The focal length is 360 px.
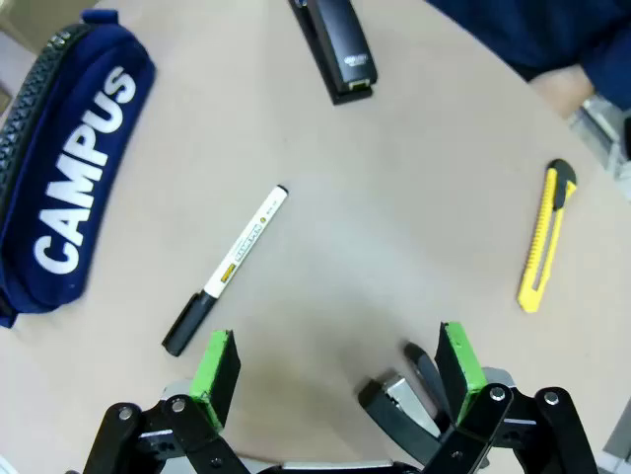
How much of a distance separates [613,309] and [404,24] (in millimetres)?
350

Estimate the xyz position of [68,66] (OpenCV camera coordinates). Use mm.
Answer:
(-153, -110, 167)

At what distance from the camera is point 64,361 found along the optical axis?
219 millimetres

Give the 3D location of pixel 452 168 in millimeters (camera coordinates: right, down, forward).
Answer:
(108, -59, 267)

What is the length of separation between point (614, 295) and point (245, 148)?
1.249 ft

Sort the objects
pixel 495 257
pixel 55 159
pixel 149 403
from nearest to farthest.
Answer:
pixel 55 159, pixel 149 403, pixel 495 257

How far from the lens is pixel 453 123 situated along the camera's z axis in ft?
0.889

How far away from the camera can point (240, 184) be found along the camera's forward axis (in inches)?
9.72

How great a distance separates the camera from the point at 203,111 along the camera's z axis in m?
0.249

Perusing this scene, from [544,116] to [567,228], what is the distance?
0.111 meters

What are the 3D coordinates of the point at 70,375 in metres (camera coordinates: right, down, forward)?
(-0.188, 0.101, 0.218)

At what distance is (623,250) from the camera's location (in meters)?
0.285

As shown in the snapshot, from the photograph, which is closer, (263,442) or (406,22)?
(263,442)

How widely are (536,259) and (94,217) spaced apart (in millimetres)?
349

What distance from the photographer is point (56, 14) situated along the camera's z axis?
8.36 inches

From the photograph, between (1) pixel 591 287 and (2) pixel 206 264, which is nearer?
(2) pixel 206 264

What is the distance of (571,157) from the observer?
285 mm

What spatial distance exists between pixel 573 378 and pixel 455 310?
0.523 feet

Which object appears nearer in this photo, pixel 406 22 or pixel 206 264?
pixel 206 264

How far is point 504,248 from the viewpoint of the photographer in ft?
0.871

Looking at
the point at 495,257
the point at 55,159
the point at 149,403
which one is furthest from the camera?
the point at 495,257

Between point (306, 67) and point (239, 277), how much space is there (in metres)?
0.169

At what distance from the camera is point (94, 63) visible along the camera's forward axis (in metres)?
0.183
